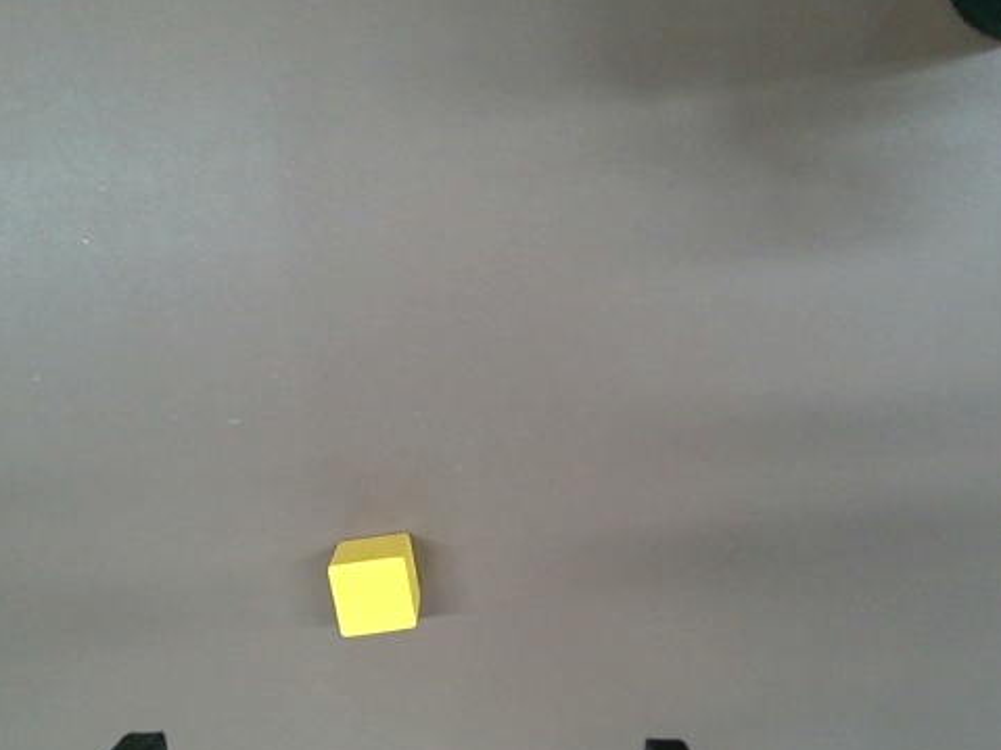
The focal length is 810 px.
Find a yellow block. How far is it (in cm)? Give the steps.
Location: (375, 586)
Endpoints: (367, 539), (381, 632)
Apparent size = √((381 − 367)² + (632 − 539)²) = 94 px
Real size ≈ 6.2 cm
Depth = focal length × real size / apparent size = 810 × 6.2 / 94 = 53.4 cm
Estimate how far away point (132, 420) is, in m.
0.535
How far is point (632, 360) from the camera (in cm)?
52.3
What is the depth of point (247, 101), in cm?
48.7
